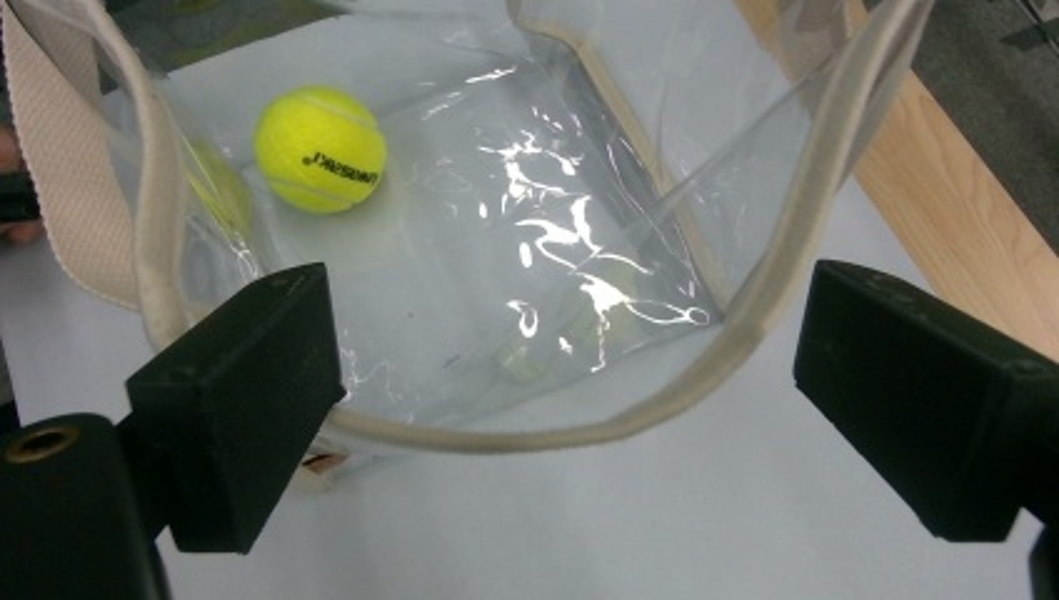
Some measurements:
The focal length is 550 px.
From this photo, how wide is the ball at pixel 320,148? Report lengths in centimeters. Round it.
around 7 centimeters
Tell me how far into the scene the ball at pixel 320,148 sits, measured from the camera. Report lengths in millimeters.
around 281 millimeters
